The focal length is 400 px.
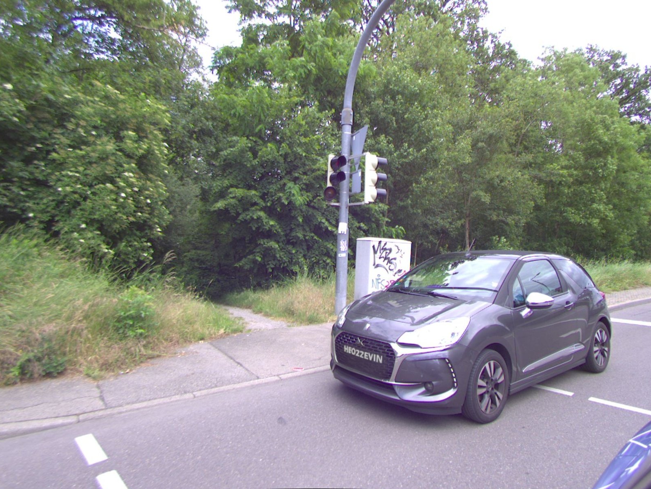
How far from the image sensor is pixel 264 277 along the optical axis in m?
12.2

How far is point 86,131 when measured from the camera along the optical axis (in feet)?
24.9

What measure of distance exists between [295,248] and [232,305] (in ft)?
7.76

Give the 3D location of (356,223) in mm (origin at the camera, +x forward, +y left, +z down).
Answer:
(11982, -914, -608)

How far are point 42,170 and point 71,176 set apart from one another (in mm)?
768

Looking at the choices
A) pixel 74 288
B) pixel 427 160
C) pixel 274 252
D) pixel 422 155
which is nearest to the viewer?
pixel 74 288

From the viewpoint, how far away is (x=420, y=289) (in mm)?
4414

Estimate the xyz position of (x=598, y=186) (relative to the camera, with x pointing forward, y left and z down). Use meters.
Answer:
(23.73, -15.83, -3.21)

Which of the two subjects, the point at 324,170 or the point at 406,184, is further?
the point at 406,184

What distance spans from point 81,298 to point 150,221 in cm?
344

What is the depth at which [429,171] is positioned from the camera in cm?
1319

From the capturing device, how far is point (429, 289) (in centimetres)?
439

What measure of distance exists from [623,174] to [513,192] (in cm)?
1277

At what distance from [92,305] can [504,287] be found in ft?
15.8

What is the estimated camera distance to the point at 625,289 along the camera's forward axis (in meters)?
13.4

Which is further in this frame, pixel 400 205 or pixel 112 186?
pixel 400 205

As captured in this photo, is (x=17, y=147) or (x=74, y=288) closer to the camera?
(x=74, y=288)

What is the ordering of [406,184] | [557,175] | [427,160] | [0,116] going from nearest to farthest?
[0,116]
[427,160]
[406,184]
[557,175]

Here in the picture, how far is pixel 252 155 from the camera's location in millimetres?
12586

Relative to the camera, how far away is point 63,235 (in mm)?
7200

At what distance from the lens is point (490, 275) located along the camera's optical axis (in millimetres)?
5796

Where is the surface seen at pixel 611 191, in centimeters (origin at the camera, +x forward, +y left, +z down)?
(2625, -1835, -329)

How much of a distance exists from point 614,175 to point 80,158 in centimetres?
2562
